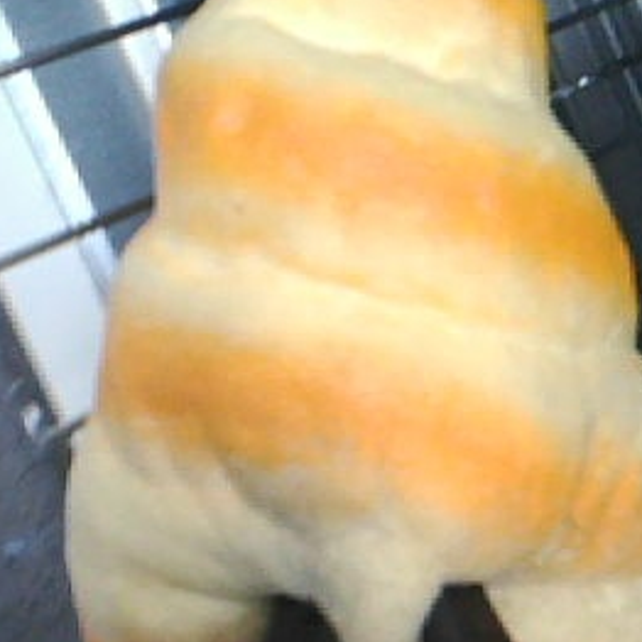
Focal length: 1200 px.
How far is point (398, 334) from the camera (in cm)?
11.1
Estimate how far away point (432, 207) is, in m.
0.115
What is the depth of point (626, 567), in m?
0.127
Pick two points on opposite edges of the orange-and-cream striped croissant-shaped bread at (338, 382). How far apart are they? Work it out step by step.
Actual size: about 6.2 cm
Opposite edges: (73, 459), (634, 298)
Apparent size = sqrt((634 - 73)^2 + (459 - 298)^2) = 584 px
